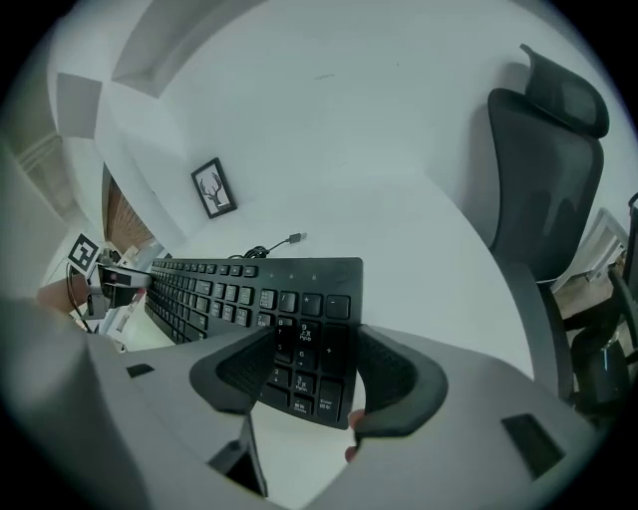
- The point at (x=367, y=356) or the point at (x=194, y=156), farther from camera?
= point at (x=194, y=156)
- The point at (x=429, y=292) or the point at (x=209, y=228), farther from camera?
= point at (x=209, y=228)
- The point at (x=403, y=220) or the point at (x=292, y=172), farther from camera?
= point at (x=292, y=172)
- How far is the point at (x=282, y=191) from where the picture was taken? In millimeters, please. No need to be exact. Digits only.
= 482
- Please determine how far apart the point at (x=194, y=156) and the point at (x=292, y=172) are. In millimeters, please. No need to be exact. Digits only.
= 407
- Estimate the distance that separates the point at (x=429, y=292) and the point at (x=209, y=228). In millimeters, please. No need to be exact. Digits only.
= 629
